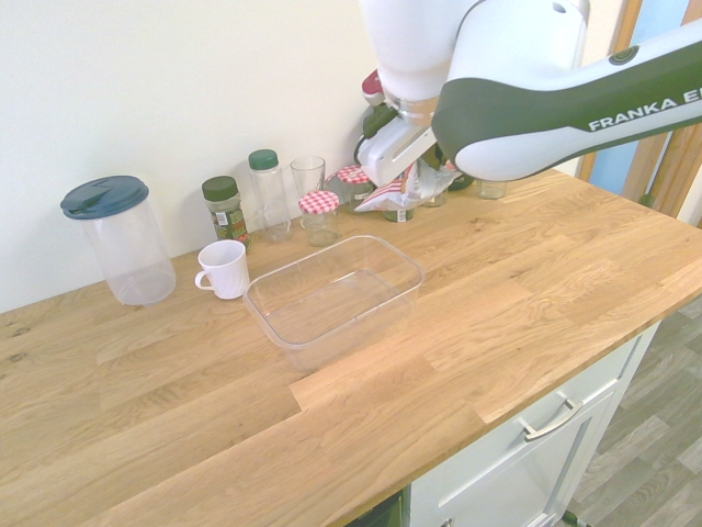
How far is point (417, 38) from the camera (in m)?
0.34
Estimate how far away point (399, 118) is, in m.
0.46
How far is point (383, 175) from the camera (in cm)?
51.0
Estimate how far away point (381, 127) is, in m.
0.46
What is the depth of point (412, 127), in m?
0.47
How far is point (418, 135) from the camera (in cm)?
49.8
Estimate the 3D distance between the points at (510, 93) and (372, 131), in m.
0.19
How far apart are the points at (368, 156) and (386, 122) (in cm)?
4.3
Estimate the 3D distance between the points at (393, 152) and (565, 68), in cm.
21.5
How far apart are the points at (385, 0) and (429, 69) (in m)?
0.07
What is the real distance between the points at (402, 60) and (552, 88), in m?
0.14
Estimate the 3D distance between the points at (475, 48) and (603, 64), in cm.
9.1
